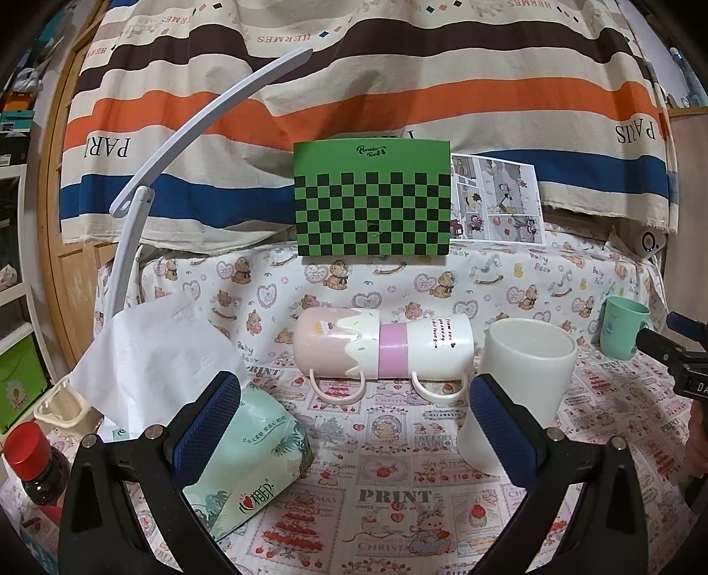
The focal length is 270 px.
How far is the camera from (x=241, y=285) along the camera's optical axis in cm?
34.5

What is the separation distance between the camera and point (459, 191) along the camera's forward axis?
1.287ft

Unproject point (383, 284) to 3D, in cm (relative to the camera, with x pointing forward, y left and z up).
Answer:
(32.3, -3.8, 1.3)

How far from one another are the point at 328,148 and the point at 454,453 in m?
0.321

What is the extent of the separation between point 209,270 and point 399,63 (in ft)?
1.359

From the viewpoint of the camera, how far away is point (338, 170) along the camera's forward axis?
0.884 ft

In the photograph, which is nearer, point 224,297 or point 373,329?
point 373,329

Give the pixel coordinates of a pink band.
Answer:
(393, 351)

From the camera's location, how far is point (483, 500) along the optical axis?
14.0 cm

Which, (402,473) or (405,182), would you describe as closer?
(402,473)

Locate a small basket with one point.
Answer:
(62, 412)

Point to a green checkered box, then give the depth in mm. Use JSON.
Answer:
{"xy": [372, 199], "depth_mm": 278}

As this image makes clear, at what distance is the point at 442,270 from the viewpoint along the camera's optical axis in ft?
1.035

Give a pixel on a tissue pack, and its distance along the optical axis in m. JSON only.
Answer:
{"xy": [248, 460], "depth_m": 0.143}

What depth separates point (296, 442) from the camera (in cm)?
16.9

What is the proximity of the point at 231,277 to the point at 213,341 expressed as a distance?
18.5 cm

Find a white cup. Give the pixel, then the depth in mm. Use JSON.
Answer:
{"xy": [527, 381], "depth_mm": 140}

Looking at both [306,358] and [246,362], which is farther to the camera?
[246,362]

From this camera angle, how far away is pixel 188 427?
0.068m

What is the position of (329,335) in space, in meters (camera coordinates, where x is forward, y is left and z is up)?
(0.279, 0.023, -0.041)

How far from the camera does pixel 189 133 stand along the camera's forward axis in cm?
16.1

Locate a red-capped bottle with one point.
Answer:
[31,460]

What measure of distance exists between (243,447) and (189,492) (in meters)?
0.051
